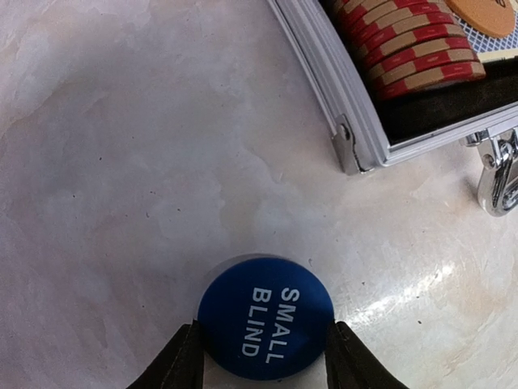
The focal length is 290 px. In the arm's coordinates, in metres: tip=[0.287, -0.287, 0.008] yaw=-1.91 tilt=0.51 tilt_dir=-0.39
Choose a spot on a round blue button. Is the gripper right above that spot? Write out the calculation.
Round blue button: pixel (265, 314)
Spot straight below the gripper: (263, 336)
Offset right in the image ≈ 0.001 m
Offset up in the image ≈ 0.009 m
Image right, in the arm's axes = (cos(yaw), sin(yaw)) = (cos(-1.91), sin(-1.91)) = (-0.333, -0.943)
Image up, in the arm's axes = (-sin(yaw), cos(yaw)) = (0.943, -0.333)
Move = offset right * image right + offset up * image up = 0.001 * (-0.333, -0.943) + 0.009 * (0.943, -0.333) = (0.008, -0.004) m
Goal = tip + move = (0.287, -0.287) + (0.008, -0.004) = (0.295, -0.291) m
Distance to move = sqrt(0.008^2 + (-0.004)^2) = 0.009 m
Lined up (within 0.02 m)? 0.009 < 0.02, so yes
